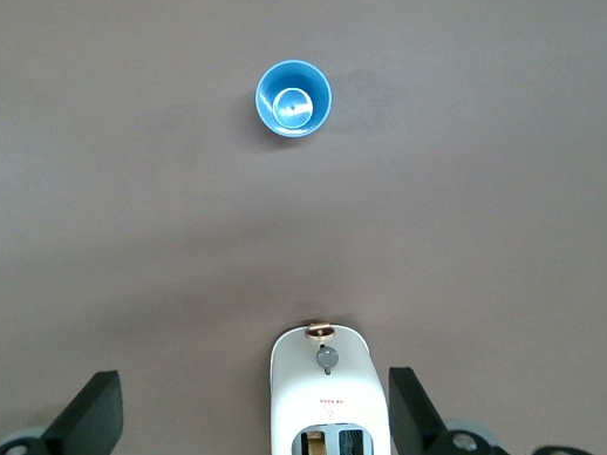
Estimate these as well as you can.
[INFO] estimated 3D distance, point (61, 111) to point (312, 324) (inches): 17.6
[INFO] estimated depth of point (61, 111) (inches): 23.2
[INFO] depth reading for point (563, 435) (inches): 26.6
